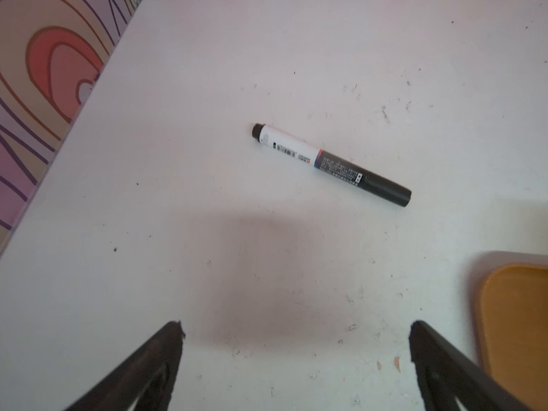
Operator: Which one is more in the foreground, the black-and-white marker pen located at <332, 164> or the point at <127, 104>?
Robot: Of the black-and-white marker pen located at <332, 164> and the point at <127, 104>, the shallower in depth is the black-and-white marker pen located at <332, 164>.
Operator: Can you tell if the point at <334, 379> is more than 0.3 m away from the camera? True or false?
Robot: False.
Operator: Tell me which of the point at <123, 15> and the point at <432, 367> sits nearer to the lens.
Robot: Between the point at <123, 15> and the point at <432, 367>, the one more in the foreground is the point at <432, 367>.
Operator: How much distance separates the camera from the point at <141, 395>?
Robot: The estimated depth of the point at <141, 395> from the camera is 0.078 m.
Operator: In this image, is the point at <408, 32> over 0.14 m away from the camera? True or false?
Robot: True.
